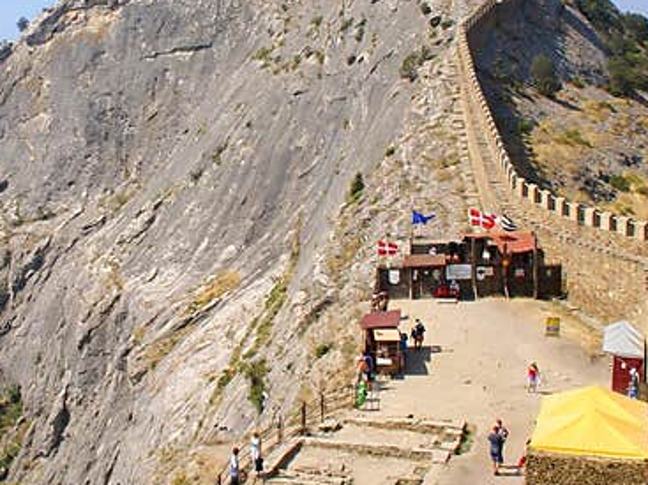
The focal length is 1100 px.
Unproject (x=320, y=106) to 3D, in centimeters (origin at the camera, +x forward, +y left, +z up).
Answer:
(6049, 24, 744)

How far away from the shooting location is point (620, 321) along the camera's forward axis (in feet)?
84.3

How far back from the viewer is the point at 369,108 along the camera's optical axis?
5466 cm

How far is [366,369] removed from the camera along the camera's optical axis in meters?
25.1

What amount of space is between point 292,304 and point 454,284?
8.13 m

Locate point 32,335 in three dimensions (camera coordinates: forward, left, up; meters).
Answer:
(67.23, 18.24, -5.90)

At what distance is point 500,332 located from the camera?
28.2 m

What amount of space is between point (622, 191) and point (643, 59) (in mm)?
24973

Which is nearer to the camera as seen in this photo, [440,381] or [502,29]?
[440,381]

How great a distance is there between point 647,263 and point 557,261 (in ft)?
17.0

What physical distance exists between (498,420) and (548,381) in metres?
2.85

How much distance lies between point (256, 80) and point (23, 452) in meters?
27.0

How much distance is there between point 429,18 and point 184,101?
2318cm

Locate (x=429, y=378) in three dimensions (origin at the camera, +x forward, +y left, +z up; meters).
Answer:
(25.20, -2.33, -3.05)

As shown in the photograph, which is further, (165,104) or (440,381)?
(165,104)

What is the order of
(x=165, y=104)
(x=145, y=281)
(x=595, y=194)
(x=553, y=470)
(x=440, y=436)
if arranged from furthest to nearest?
(x=165, y=104) → (x=145, y=281) → (x=595, y=194) → (x=440, y=436) → (x=553, y=470)

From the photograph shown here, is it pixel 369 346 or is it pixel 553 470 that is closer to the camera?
pixel 553 470

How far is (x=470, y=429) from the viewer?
22.1 meters

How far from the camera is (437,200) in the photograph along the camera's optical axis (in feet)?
134

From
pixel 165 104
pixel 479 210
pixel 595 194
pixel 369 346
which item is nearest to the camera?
pixel 369 346

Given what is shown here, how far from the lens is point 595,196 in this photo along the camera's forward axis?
46089 millimetres

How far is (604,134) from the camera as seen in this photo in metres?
53.7

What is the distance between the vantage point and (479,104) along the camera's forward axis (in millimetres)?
45247
